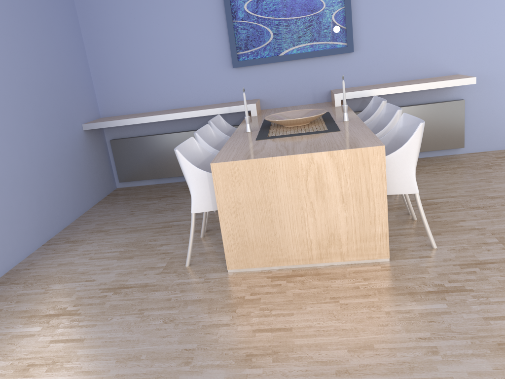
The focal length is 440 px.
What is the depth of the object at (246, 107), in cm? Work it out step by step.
Edge pixels: (244, 88), (248, 132)
Physical size ≈ 34.6 cm
Apparent size = √((248 - 244)² + (132 - 88)²) = 44 px
Distance from the camera = focal length · physical size / apparent size = 440 · 34.6 / 44 = 346.0 cm
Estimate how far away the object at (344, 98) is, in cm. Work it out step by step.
Edge pixels: (344, 76), (346, 121)
Physical size ≈ 34.6 cm
Apparent size = √((346 - 344)² + (121 - 76)²) = 45 px
Distance from the camera = focal length · physical size / apparent size = 440 · 34.6 / 45 = 338.3 cm
